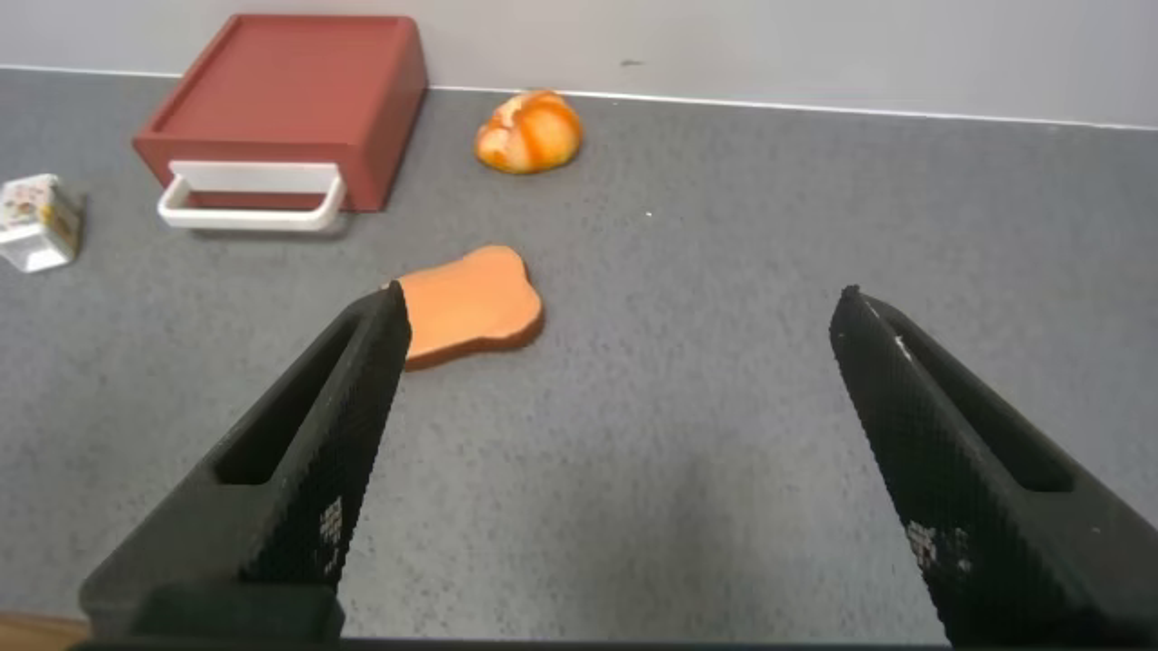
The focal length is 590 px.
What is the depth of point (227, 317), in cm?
48.0
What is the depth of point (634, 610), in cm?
35.1
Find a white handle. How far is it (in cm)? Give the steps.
Position in the image: (199, 174)
Endpoints: (163, 194), (343, 197)
Apparent span = √((343 − 163)² + (197 − 194)²) = 180 px
True span ≈ 15.7 cm
Depth = focal length × true span ÷ apparent span = 590 × 15.7 ÷ 180 = 51.5 cm
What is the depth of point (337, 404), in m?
0.091
